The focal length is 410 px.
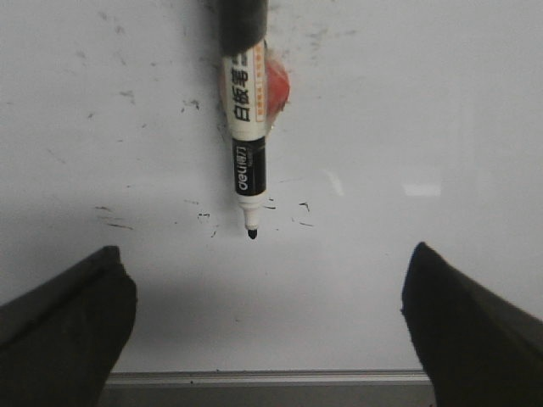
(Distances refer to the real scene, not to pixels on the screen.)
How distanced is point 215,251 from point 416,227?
0.12 meters

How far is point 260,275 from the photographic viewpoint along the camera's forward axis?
26.7 cm

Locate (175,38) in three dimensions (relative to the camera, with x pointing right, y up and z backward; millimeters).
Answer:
(-41, 62, -176)

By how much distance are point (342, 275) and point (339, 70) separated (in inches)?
5.38

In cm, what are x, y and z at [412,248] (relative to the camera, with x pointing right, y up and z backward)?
(8.5, -3.9, -25.3)

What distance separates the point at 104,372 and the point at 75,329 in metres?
0.02

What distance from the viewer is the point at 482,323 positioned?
0.08 metres

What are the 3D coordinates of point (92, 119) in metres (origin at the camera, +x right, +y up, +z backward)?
(-0.084, 0.031, -0.197)

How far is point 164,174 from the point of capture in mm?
217

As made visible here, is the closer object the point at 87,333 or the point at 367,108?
the point at 87,333

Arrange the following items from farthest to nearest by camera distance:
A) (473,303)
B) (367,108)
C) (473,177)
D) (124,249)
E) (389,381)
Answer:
1. (389,381)
2. (124,249)
3. (473,177)
4. (367,108)
5. (473,303)

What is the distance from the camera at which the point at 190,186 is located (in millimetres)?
223

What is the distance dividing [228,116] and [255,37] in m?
0.03

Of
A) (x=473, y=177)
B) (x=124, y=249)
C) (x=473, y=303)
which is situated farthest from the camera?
(x=124, y=249)

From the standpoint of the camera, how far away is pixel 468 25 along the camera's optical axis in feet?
0.59

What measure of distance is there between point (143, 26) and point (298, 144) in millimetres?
88

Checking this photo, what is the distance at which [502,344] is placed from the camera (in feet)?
0.24

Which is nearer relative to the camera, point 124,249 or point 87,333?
point 87,333

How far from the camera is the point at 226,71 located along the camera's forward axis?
161 mm

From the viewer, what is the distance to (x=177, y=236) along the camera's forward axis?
0.24m

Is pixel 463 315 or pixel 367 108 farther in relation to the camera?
pixel 367 108

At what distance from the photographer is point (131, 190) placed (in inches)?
8.67

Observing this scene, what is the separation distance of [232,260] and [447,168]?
5.34 inches
